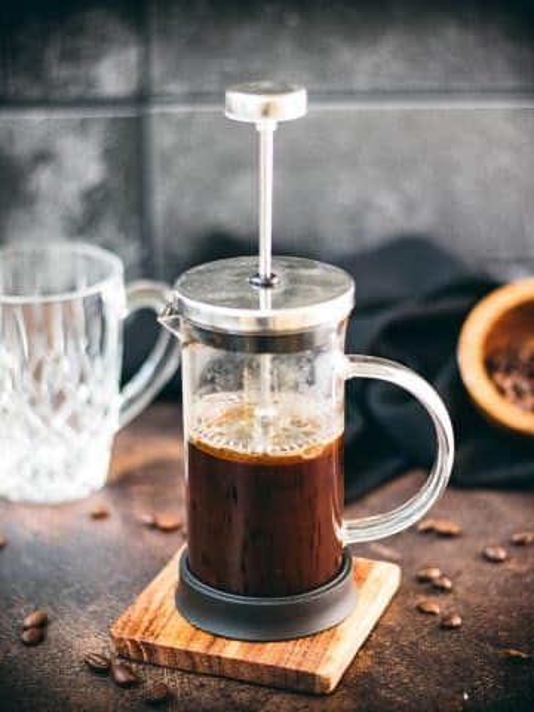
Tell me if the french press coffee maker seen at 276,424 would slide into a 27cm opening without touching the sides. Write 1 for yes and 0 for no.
1
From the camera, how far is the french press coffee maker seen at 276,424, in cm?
Approximately 80.6cm.
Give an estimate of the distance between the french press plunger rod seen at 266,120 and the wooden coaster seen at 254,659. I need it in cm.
Approximately 23.1cm.
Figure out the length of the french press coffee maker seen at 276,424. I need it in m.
Approximately 0.242m.
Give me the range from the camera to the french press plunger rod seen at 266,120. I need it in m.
Approximately 0.775m.
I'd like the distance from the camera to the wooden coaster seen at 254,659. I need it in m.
Approximately 0.804m.
